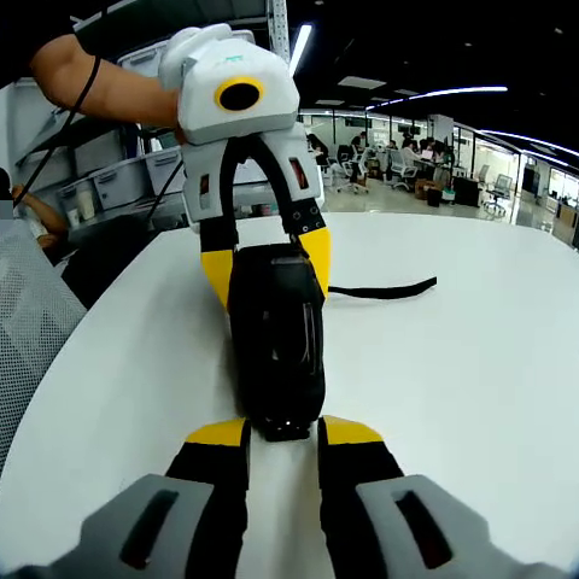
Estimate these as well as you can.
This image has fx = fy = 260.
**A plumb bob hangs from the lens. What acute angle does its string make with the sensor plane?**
Approx. 32°.

